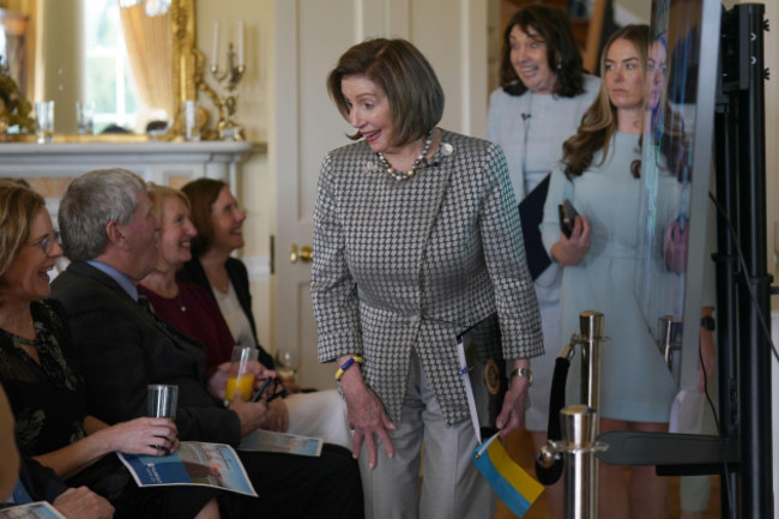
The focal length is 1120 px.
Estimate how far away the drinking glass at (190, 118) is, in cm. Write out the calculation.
Endpoints: (190, 100), (192, 141)
Real size ≈ 21.6 cm
Apparent size = √((192 − 190)² + (141 − 100)²) = 41 px
Depth = focal length × real size ÷ apparent size = 1120 × 21.6 ÷ 41 = 590.0 cm
